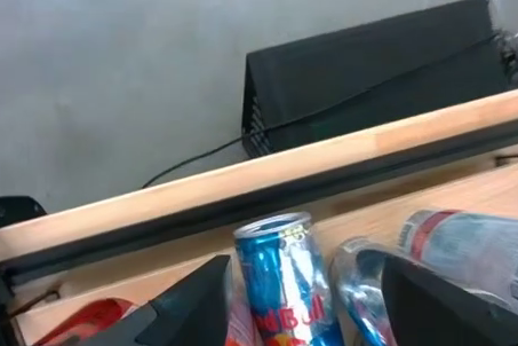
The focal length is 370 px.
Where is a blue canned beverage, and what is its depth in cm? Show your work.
Position in the image: (279, 256)
Edge pixels: (257, 327), (332, 308)
Size in the image = √((332 − 257)² + (327 − 308)²) = 77 px
Physical size ≈ 4.7 cm
Depth = focal length × physical size ÷ size in the image = 370 × 4.7 ÷ 77 = 22.6 cm
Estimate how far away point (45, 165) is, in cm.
107.5
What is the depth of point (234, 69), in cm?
109.4
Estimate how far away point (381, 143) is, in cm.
30.5
